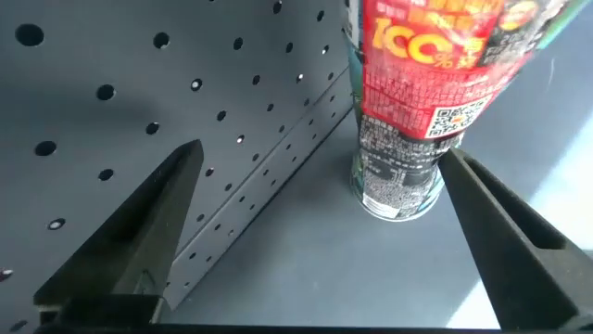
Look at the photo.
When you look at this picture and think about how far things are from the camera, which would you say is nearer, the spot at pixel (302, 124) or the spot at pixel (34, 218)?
The spot at pixel (34, 218)
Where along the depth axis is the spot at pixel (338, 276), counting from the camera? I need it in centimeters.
22.3 cm
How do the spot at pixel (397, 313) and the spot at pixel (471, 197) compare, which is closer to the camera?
The spot at pixel (471, 197)
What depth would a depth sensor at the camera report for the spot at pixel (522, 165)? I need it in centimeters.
23.5 cm
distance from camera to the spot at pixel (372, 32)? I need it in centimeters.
8.3 cm
